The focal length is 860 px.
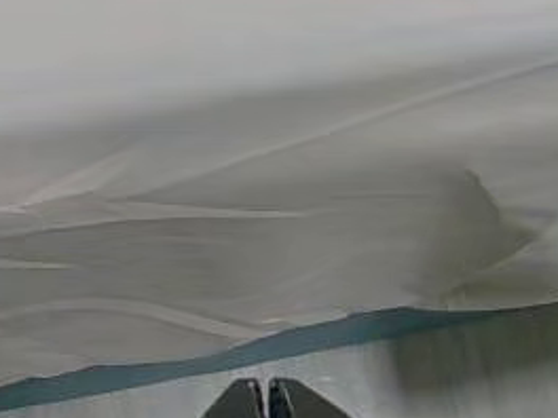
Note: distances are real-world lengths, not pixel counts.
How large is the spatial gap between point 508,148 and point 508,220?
0.066 metres

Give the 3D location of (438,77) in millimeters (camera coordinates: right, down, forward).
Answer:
(51, -42, 289)

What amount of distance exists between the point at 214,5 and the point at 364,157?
0.238ft

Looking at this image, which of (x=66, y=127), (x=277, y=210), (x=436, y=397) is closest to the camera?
(x=66, y=127)

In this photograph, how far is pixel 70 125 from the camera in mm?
264

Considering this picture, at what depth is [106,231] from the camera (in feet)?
0.987

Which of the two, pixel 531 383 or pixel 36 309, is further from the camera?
pixel 531 383

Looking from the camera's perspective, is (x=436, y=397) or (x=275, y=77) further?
(x=436, y=397)

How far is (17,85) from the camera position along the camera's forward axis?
262mm

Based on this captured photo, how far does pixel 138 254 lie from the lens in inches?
12.79

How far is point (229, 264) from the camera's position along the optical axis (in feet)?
1.165

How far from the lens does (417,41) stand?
0.286m

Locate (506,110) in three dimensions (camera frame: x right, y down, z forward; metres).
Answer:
(0.076, -0.033, 0.302)

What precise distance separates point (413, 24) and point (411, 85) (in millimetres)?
20

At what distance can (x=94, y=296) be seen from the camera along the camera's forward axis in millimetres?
351

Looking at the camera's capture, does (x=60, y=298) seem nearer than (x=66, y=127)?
No

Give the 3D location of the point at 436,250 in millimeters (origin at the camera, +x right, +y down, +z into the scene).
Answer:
(69, 19, 390)

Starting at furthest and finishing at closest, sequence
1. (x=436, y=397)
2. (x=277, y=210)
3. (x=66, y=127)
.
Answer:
(x=436, y=397)
(x=277, y=210)
(x=66, y=127)

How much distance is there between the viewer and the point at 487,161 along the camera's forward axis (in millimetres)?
322

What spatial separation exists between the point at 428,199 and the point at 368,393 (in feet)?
1.234

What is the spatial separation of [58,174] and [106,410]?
42.4 cm

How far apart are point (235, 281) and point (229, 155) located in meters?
0.100

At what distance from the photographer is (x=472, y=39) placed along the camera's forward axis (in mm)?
290
